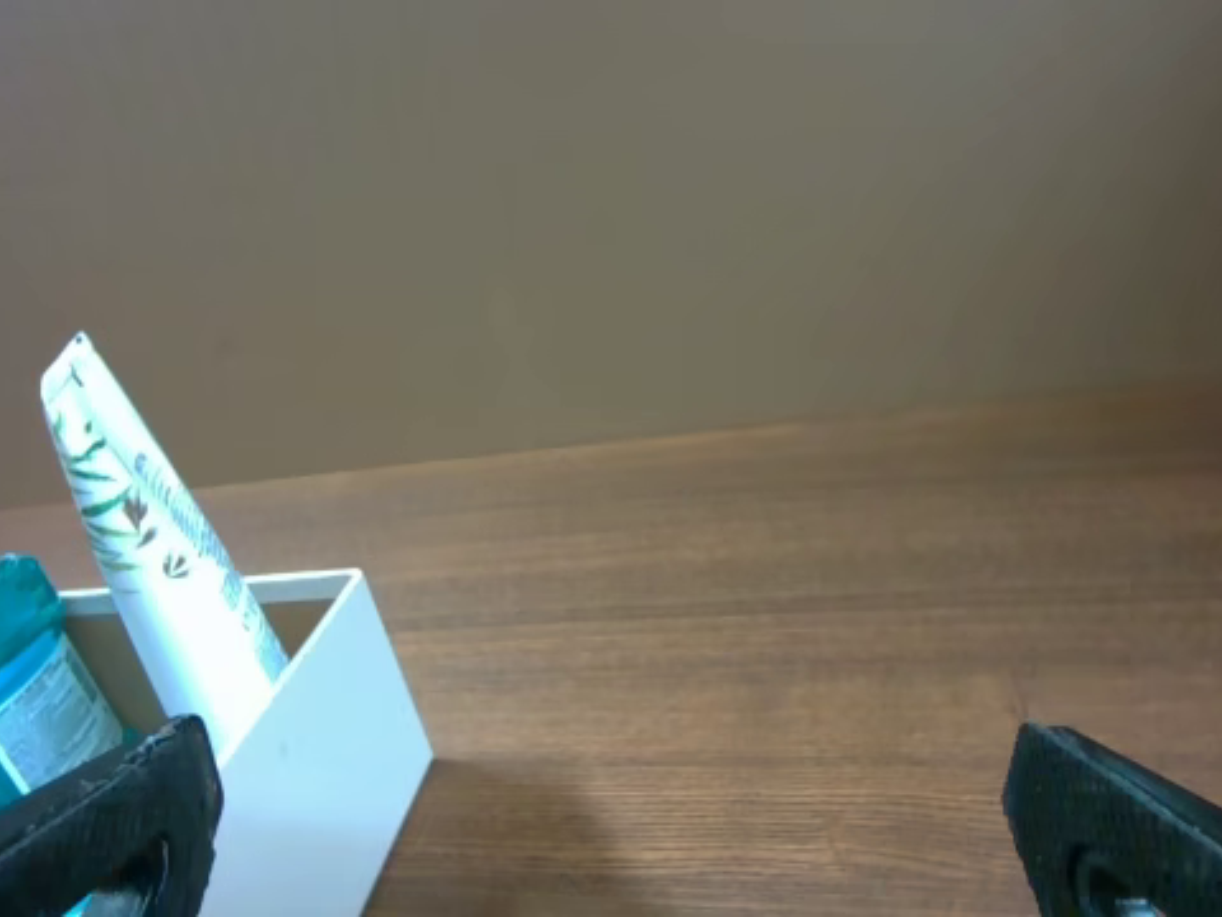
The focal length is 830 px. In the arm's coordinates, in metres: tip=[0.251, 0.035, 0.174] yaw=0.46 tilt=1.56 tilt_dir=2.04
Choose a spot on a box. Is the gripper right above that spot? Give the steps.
Box: at (324, 739)
Spot straight below the gripper: below the picture
Error right in the picture ≈ -0.132 m
Error up in the picture ≈ 0.144 m
Picture right, in the arm's axes = (cos(yaw), sin(yaw)) = (cos(0.46), sin(0.46)) = (0.896, 0.444)
Picture up, in the arm's axes = (-sin(yaw), cos(yaw)) = (-0.444, 0.896)
Move = error right × picture right + error up × picture up = -0.132 × (0.896, 0.444) + 0.144 × (-0.444, 0.896) = (-0.182, 0.070) m
New position = tip + move = (0.251, 0.035) + (-0.182, 0.070) = (0.069, 0.105) m
Length of the move = √((-0.182)² + 0.070²) = 0.195 m
Lined up (within 0.02 m)? 0.195 ≥ 0.02, so no
